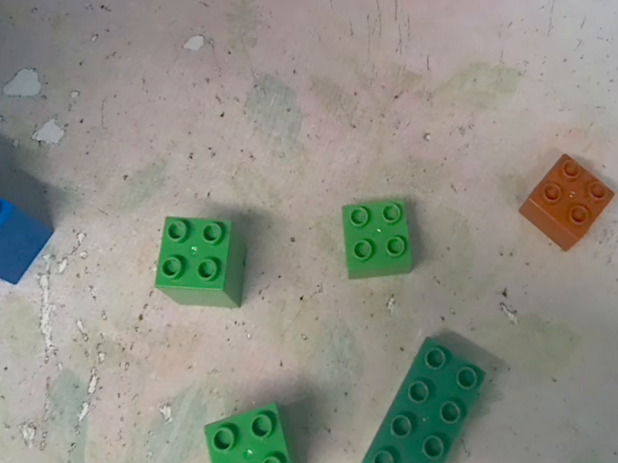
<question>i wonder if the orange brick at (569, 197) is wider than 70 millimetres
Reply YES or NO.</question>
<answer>NO</answer>
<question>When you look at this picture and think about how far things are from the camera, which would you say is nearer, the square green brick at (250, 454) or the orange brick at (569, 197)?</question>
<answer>the square green brick</answer>
